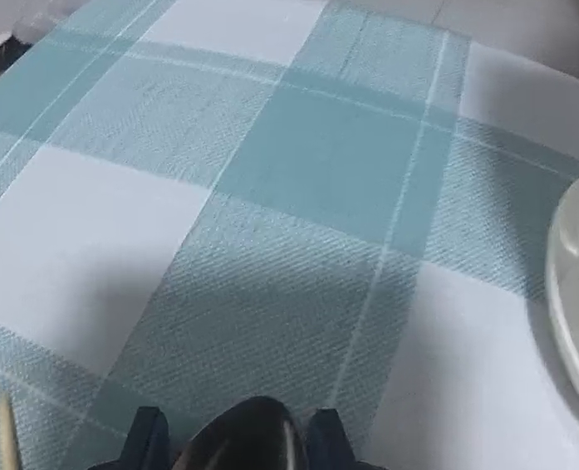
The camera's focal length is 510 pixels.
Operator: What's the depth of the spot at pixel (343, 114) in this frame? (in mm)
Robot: 193 mm
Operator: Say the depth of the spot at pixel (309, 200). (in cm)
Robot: 16.9 cm
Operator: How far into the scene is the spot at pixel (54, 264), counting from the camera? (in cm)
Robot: 15.2 cm
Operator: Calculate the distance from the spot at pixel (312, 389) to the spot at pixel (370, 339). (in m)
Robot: 0.022 m
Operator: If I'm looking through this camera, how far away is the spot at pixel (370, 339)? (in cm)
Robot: 14.1 cm
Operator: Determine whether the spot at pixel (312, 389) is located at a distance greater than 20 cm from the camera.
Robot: No
